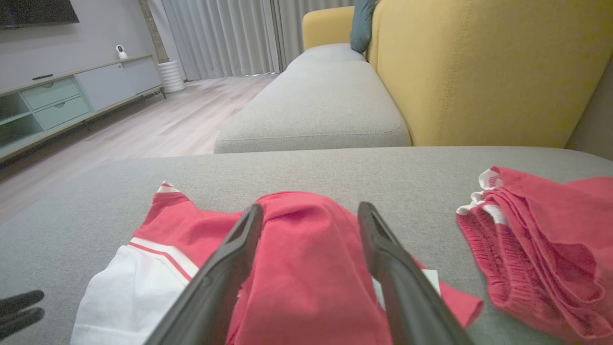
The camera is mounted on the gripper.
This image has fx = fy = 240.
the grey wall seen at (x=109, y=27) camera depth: 8 ft
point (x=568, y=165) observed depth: 1 ft
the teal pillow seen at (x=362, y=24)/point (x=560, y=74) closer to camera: point (x=560, y=74)
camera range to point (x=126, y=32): 9 ft
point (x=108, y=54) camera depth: 8 ft
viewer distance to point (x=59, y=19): 6 ft
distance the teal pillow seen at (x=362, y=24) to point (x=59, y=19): 9 ft
